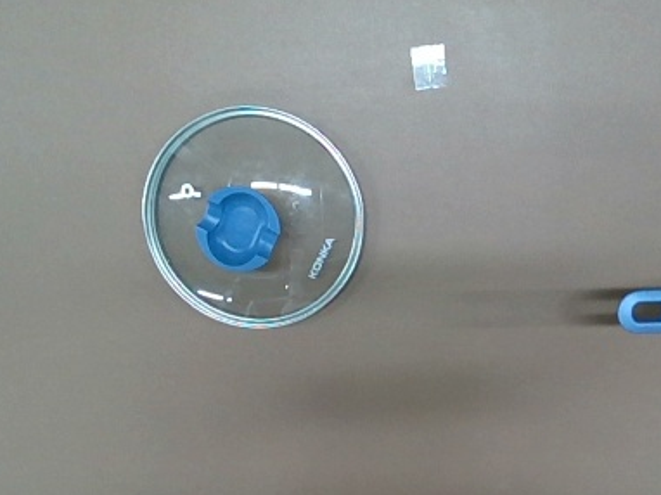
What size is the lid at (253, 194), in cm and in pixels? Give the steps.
True size ≈ 16.9 cm
Opposite edges: (253, 108), (253, 326)
Size in pixels = 326 − 108 = 218 px
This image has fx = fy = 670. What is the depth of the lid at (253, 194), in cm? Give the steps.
Distance = focal length × true size ÷ size in pixels = 670 × 16.9 ÷ 218 = 51.9 cm
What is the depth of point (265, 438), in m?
0.577
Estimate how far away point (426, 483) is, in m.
0.587
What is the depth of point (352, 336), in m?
0.552
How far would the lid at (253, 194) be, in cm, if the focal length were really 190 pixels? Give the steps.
Distance = focal length × true size ÷ size in pixels = 190 × 16.9 ÷ 218 = 14.7 cm
